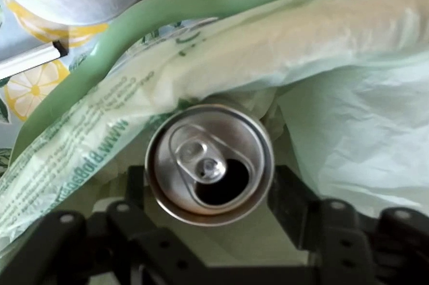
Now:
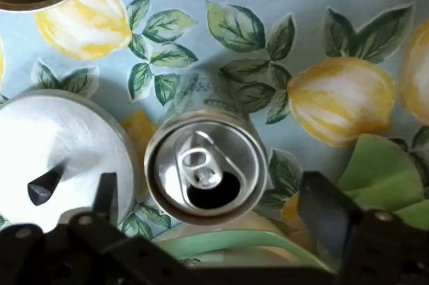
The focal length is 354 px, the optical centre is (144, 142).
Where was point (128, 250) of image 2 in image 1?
on the gripper
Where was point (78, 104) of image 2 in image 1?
out of view
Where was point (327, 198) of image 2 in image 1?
on the gripper
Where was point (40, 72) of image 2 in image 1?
out of view
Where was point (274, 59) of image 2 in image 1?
out of view
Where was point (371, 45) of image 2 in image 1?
out of view
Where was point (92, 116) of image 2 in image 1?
out of view
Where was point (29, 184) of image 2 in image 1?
out of view
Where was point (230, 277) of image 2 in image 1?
on the gripper
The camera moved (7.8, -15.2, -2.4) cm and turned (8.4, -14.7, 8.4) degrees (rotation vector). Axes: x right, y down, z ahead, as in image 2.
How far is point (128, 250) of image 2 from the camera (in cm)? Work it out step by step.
In image 1: it moves with the camera, so can't triangulate
Depth: about 9.3 cm
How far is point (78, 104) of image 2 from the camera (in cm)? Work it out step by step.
In image 1: out of view, so can't triangulate
Depth: about 29.8 cm
